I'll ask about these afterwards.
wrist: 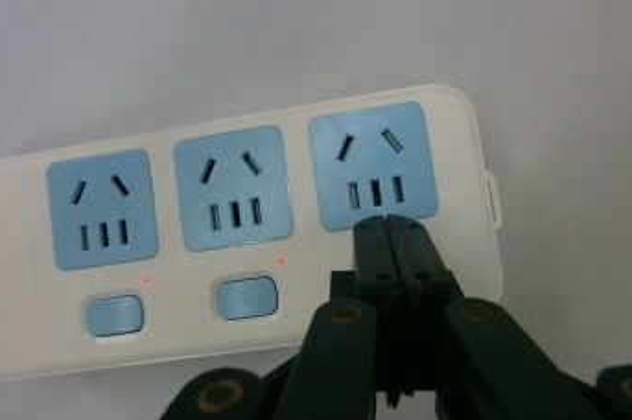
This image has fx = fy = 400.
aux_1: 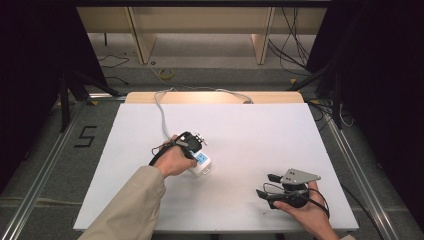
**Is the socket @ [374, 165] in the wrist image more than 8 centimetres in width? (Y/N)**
N

